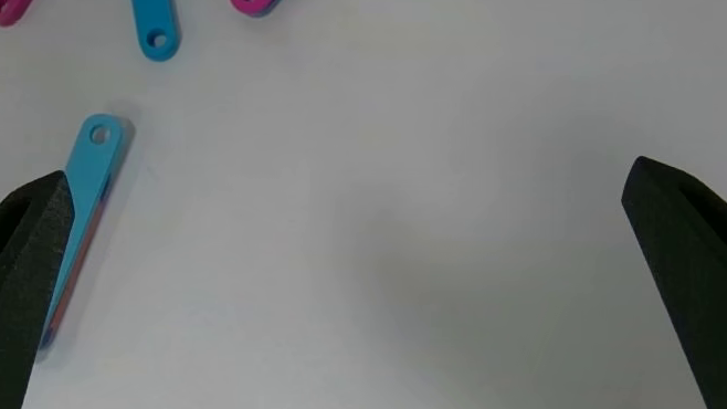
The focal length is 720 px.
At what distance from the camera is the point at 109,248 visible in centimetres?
31.5

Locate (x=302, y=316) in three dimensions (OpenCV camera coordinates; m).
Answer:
(-0.027, 0.048, 0.304)

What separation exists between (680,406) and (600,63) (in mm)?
146

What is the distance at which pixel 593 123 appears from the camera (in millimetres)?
320

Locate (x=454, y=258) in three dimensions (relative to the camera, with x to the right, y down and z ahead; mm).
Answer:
(37, 23, 308)

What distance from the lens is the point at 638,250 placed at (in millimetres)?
305

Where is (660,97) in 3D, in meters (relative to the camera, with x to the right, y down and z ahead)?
(0.126, -0.046, 0.322)

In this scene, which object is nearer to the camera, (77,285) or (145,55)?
(77,285)

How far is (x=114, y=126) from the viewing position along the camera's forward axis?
1.037 feet

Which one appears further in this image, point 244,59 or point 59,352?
point 244,59

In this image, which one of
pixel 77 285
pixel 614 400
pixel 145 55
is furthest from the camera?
pixel 145 55

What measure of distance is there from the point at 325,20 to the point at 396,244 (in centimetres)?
11.2

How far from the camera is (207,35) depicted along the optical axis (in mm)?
339

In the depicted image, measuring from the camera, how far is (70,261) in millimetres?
305

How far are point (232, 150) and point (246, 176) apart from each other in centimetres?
1.4

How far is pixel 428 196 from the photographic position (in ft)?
1.034

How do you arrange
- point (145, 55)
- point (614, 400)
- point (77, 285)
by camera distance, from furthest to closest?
point (145, 55) > point (77, 285) > point (614, 400)

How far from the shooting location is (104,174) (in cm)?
31.2

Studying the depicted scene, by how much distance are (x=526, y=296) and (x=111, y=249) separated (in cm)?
18.1

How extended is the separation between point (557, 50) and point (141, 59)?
192 millimetres

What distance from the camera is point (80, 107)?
333 millimetres

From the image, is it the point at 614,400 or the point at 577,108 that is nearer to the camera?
the point at 614,400

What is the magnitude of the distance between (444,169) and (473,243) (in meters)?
0.035
